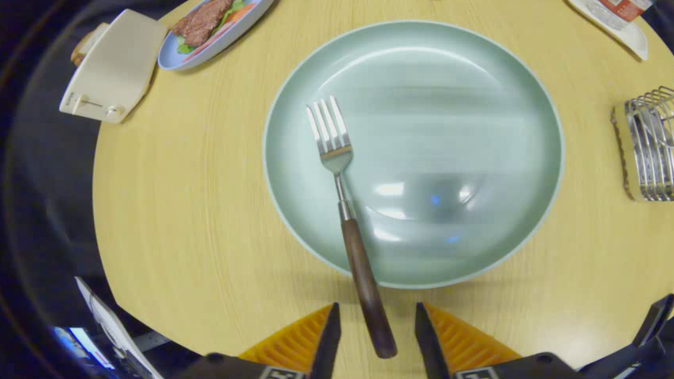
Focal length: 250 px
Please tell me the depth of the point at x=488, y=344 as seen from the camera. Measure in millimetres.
75 millimetres
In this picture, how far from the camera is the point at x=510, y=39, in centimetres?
14.2 centimetres
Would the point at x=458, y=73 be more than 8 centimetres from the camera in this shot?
Yes
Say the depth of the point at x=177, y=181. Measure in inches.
9.1 inches
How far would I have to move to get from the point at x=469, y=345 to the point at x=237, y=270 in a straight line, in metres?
0.185 metres
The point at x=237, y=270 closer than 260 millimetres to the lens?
Yes
